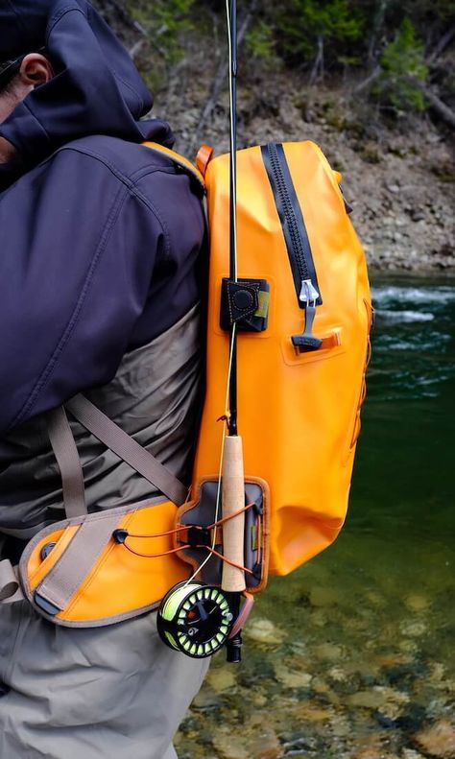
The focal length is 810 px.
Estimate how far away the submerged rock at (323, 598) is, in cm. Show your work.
Endpoints: (309, 596), (337, 596)
Real span ≈ 14.9 cm
Apparent span = 337 - 309 = 28 px
Distance from the camera = focal length × real span / apparent span = 810 × 14.9 / 28 = 431.0 cm
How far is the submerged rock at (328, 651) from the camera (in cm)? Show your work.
Endpoints: (315, 649), (342, 654)
Real span ≈ 12.9 cm
Apparent span = √((342 - 315)² + (654 - 649)²) = 27 px
Distance from the camera = focal length × real span / apparent span = 810 × 12.9 / 27 = 387.0 cm
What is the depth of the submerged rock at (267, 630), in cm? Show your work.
Endpoints: (248, 625), (284, 636)
Real span ≈ 18.5 cm
Apparent span = √((284 - 248)² + (636 - 625)²) = 38 px
Distance from the camera = focal length × real span / apparent span = 810 × 18.5 / 38 = 394.3 cm
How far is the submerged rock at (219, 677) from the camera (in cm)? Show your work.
Endpoints: (205, 680), (236, 680)
Real span ≈ 13.4 cm
Apparent span = 236 - 205 = 31 px
Distance from the camera = focal length × real span / apparent span = 810 × 13.4 / 31 = 350.1 cm
